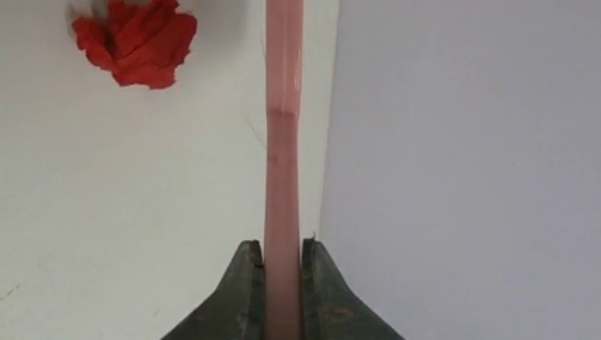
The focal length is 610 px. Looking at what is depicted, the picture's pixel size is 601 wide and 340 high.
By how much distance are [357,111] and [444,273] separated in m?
0.127

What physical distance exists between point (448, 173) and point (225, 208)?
0.140m

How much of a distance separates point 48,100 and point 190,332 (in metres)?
0.168

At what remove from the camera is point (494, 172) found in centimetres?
33.3

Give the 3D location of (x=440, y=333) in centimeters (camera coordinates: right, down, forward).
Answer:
(10.5, 12.3, 45.5)

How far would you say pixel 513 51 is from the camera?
285 mm

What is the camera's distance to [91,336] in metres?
0.340

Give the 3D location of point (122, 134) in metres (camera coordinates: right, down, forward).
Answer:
(-0.080, -0.016, 0.272)

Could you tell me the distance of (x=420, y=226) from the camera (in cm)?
40.1

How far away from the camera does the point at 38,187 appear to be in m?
0.249

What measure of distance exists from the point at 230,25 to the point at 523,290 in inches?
9.21

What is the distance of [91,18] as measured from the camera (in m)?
0.224

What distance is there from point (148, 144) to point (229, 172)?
3.24 inches

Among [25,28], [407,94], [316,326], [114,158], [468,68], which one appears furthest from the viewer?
[407,94]

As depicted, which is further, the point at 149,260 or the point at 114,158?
the point at 149,260

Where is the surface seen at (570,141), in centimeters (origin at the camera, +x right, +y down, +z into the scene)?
(12.9, -1.4, 29.0)

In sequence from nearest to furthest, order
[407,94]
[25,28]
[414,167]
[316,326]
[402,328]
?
1. [316,326]
2. [25,28]
3. [407,94]
4. [414,167]
5. [402,328]

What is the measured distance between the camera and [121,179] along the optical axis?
289mm

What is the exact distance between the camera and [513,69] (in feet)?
0.952

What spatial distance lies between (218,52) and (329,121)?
12.7cm

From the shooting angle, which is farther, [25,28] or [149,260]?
[149,260]

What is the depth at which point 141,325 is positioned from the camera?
379mm
